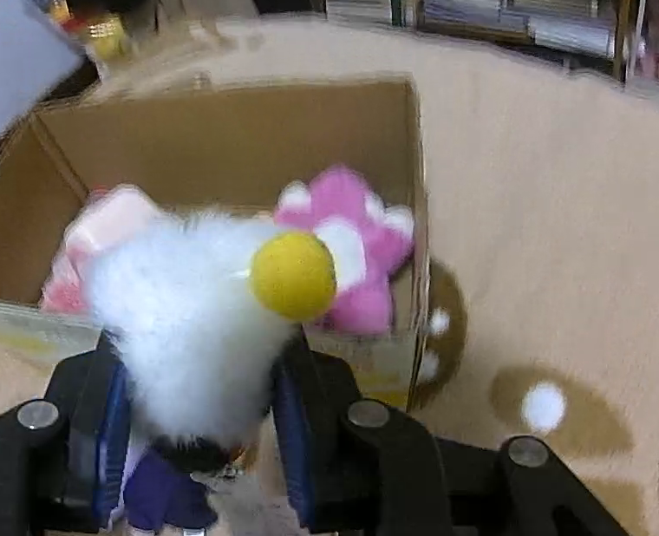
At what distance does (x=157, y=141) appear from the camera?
1.036 feet

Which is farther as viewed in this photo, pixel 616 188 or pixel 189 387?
pixel 616 188

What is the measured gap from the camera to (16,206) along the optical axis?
0.294m

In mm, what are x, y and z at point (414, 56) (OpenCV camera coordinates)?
(87, -192, 472)

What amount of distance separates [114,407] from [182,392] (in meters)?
0.018

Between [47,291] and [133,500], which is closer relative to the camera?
[133,500]

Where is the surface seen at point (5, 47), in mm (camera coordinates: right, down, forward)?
(-758, -515, 1020)

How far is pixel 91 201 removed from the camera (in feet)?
1.195

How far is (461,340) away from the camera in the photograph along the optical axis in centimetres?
30.8

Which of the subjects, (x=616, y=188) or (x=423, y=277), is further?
(x=616, y=188)

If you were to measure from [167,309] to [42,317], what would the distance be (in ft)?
0.480

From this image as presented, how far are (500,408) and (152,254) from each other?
0.771ft

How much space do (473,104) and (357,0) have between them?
772mm

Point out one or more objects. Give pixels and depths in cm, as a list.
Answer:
- fluffy white plush toy (194,308): 10.2 cm

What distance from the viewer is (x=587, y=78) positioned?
426 mm

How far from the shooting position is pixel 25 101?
44.72 inches

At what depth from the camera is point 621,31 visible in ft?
2.922

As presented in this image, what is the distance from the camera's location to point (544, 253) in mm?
331
